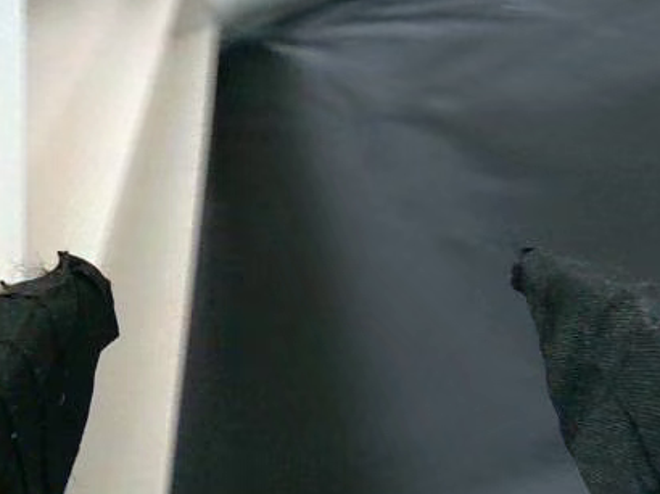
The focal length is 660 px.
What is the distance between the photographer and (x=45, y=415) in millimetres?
76

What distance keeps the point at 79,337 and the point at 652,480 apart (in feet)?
0.235

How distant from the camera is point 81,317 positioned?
8.8cm

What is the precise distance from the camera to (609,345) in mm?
83

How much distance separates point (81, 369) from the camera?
89 mm

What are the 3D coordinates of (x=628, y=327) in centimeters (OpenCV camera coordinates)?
(3.4, 0.9, 7.9)

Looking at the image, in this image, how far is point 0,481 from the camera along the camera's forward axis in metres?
0.067

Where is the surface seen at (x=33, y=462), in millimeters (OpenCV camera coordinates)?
(-34, 25, 73)

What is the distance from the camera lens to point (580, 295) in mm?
90

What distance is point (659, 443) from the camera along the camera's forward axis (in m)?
0.074

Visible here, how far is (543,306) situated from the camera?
0.330 feet

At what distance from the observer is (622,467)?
81mm

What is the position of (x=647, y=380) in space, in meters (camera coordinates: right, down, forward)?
(0.035, 0.015, 0.076)
